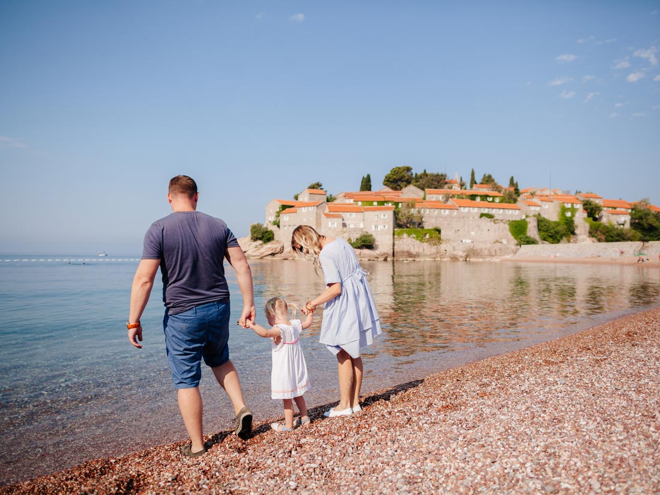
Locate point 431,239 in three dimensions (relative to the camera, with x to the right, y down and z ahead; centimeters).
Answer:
(1670, -136, 6895)

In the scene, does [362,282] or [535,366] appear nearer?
[362,282]

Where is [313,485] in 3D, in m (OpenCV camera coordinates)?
(-0.12, 1.73, 3.07)

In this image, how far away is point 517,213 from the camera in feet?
235

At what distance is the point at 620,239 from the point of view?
7086 centimetres

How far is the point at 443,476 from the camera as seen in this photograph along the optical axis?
3001 millimetres

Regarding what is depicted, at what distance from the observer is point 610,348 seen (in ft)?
24.0

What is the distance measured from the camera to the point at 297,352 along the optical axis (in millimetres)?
4454

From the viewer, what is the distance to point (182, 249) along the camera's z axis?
3.73m

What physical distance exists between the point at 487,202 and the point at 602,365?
72.4 meters

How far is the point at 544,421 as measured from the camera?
383cm

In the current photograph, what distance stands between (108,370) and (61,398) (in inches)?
68.0

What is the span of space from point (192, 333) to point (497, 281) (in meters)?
28.8

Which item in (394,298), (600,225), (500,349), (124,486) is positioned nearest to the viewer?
(124,486)

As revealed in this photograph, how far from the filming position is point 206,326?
3778mm

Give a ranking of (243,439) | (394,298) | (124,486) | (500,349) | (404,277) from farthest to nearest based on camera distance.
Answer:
(404,277) → (394,298) → (500,349) → (243,439) → (124,486)

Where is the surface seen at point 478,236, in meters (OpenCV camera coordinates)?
(24.93, -1.78, 69.70)

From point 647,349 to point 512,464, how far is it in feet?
18.3

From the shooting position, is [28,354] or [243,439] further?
[28,354]

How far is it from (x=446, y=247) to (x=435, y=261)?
531cm

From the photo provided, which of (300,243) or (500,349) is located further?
(500,349)

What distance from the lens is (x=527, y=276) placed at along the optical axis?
3401 cm

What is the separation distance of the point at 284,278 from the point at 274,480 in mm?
31819
